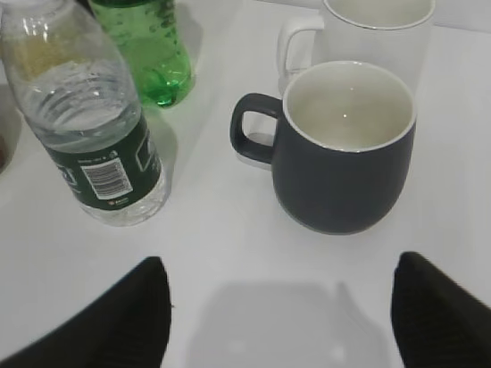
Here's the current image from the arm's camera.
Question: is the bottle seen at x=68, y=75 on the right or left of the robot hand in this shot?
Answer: Left

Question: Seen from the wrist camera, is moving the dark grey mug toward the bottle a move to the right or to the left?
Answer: Left

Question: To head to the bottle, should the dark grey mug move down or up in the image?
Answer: Up

